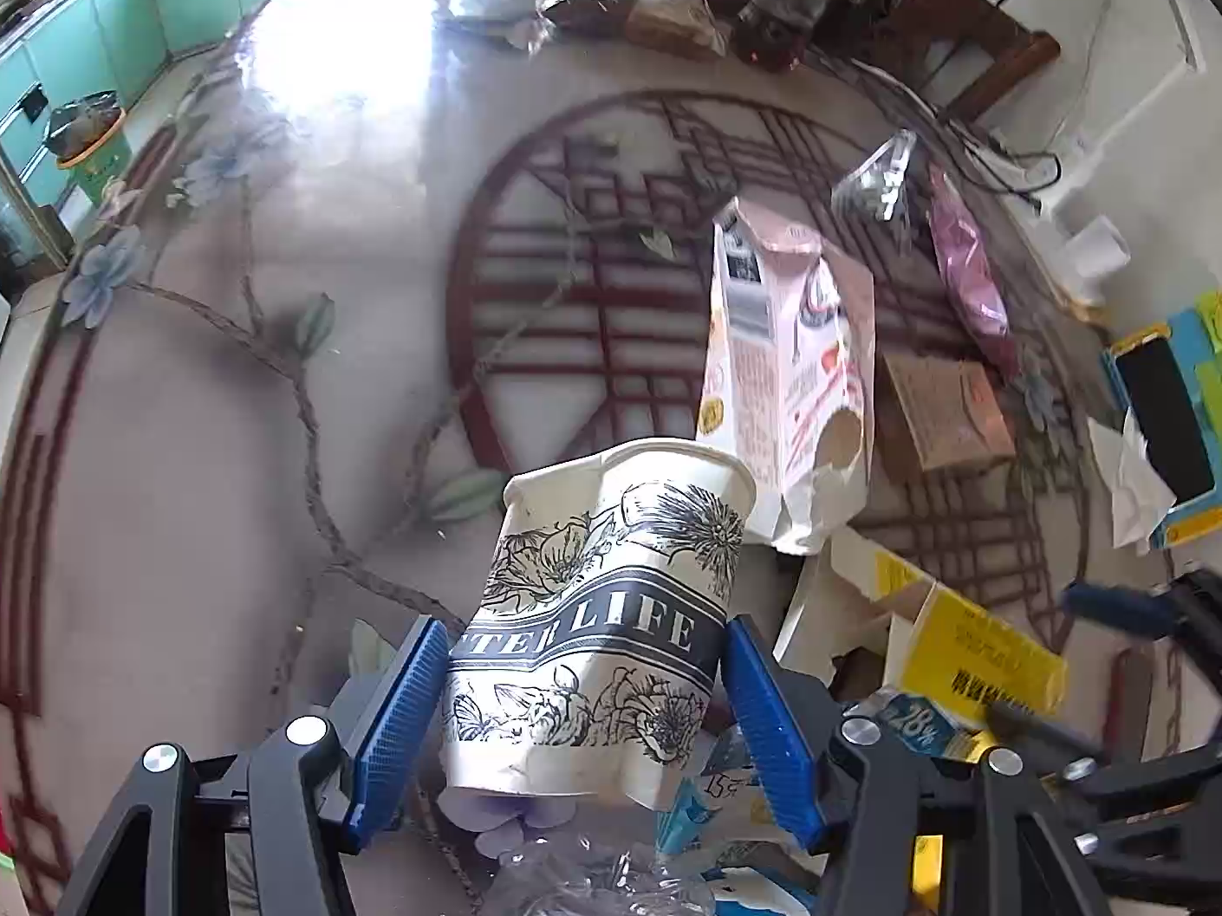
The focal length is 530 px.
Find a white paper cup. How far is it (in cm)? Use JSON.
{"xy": [609, 629], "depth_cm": 9.9}
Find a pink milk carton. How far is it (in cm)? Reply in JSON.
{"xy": [783, 370], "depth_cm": 18.4}
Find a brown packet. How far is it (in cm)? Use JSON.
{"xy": [944, 414], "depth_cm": 20.6}
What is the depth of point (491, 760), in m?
0.094
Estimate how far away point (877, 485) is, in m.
0.210
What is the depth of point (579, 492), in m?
0.122
